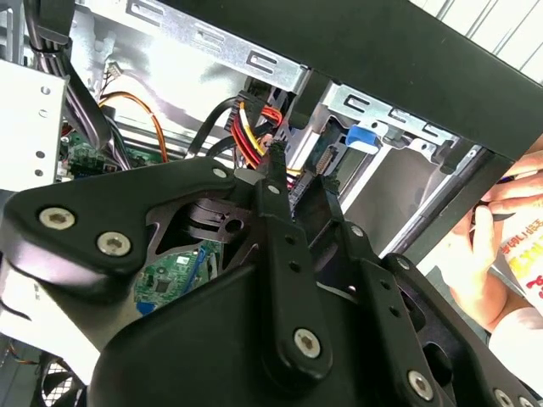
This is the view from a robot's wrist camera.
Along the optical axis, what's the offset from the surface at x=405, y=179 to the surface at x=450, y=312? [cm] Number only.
-13.9
